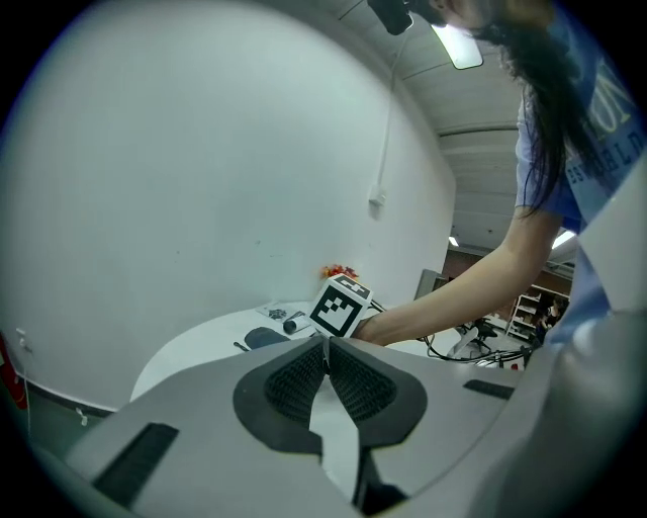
Along the camera's viewing axis, the spot at column 381, row 272 is 94.5 cm out.
In this image, the depth of the spot at column 399, row 327 is roughly 18.4 cm.
Comparing the spot at column 266, row 362 with the spot at column 423, row 289, the nearer to the camera is the spot at column 266, row 362.
A straight line from the spot at column 423, row 289 to the spot at column 320, row 355 would be 162.6 cm long.
Checking the spot at column 320, row 355 against the spot at column 443, row 193, the one with less depth is the spot at column 320, row 355.
The spot at column 225, row 230 lies at roughly 42.2 cm from the camera.
A string stretched from the spot at column 381, row 272 to the spot at column 266, row 362 would measure 95.9 cm.
